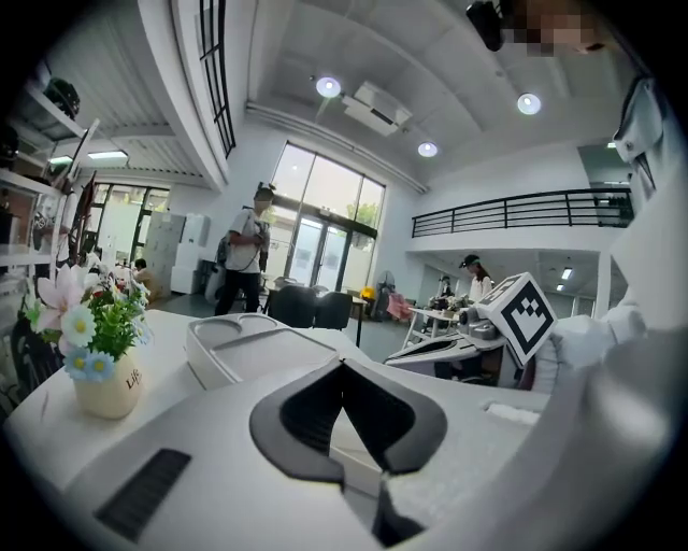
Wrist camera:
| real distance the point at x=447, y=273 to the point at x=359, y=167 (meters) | 5.48 |
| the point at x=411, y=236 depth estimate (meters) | 5.55 |
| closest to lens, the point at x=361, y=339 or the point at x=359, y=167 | point at x=361, y=339 |
